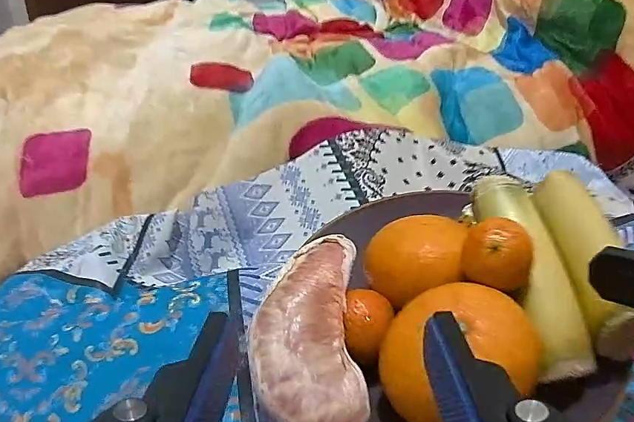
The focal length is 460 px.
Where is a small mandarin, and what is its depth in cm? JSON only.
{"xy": [367, 318], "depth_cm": 19.9}
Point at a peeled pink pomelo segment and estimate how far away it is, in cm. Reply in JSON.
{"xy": [304, 345], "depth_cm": 18.5}
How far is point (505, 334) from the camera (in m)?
0.160
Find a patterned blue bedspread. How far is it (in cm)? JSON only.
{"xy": [63, 345], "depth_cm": 22.4}
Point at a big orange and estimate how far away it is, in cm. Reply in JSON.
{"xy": [488, 331], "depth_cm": 16.1}
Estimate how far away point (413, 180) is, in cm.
41.5
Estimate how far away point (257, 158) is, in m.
0.421
